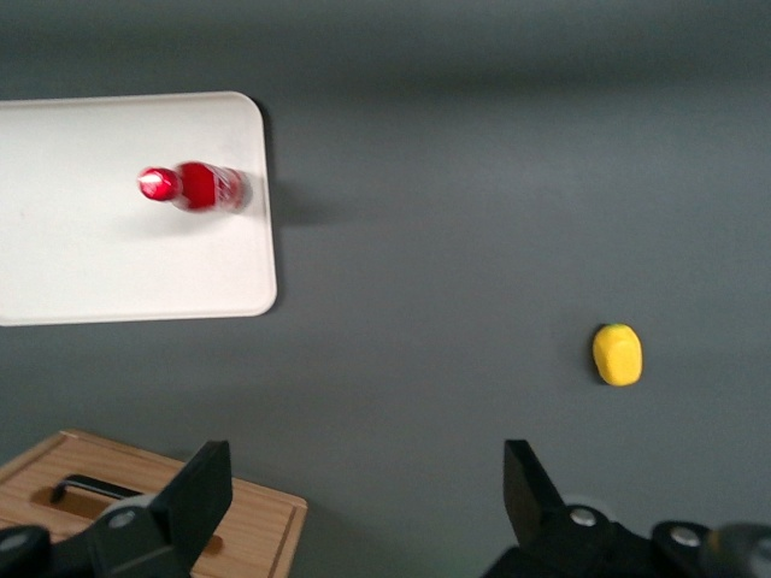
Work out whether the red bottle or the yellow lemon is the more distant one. I'd go with the yellow lemon.
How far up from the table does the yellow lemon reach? I'd say 4.2 centimeters.
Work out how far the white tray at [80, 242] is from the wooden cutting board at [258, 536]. Estimated: 41.8 centimeters.
